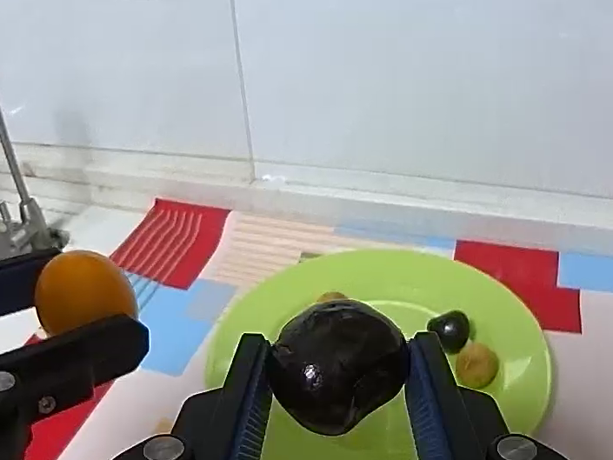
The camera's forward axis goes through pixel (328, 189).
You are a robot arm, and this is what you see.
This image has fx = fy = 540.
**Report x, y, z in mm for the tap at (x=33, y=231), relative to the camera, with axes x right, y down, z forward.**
(-311, 28, 485)

